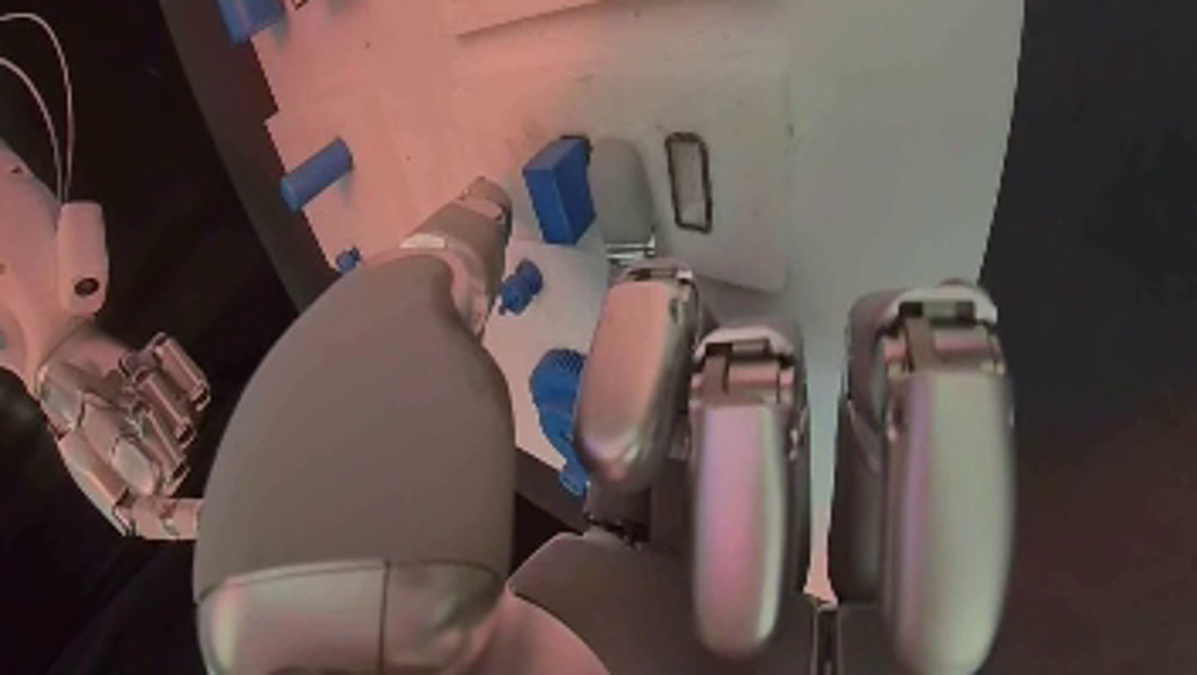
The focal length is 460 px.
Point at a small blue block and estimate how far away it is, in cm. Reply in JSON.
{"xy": [557, 181], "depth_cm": 13.2}
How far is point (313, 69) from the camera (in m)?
0.220
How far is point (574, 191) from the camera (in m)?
0.138
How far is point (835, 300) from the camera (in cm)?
12.9
